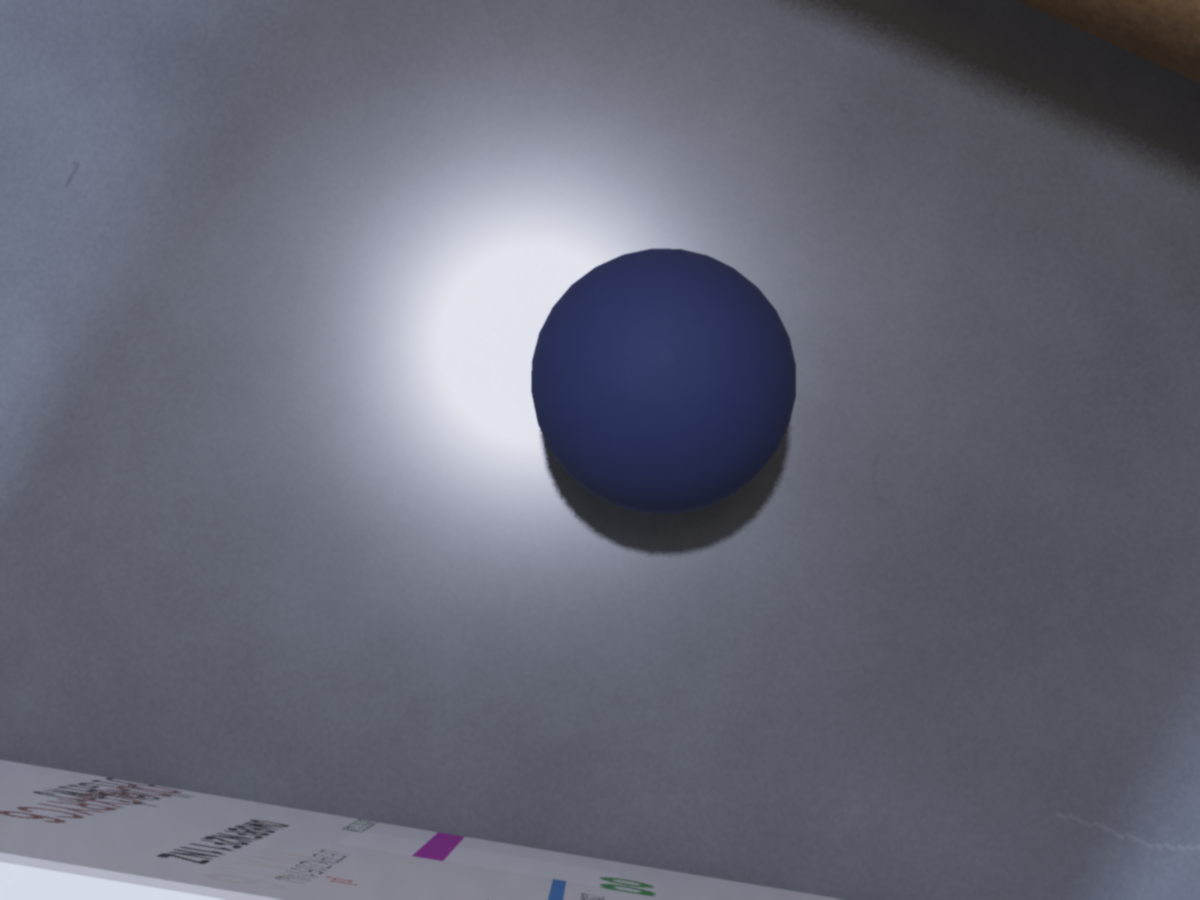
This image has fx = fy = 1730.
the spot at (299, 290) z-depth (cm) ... 28.2
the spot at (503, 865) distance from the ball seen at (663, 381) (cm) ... 7.0
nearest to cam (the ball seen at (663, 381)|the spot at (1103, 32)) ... ball seen at (663, 381)
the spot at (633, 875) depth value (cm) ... 25.3
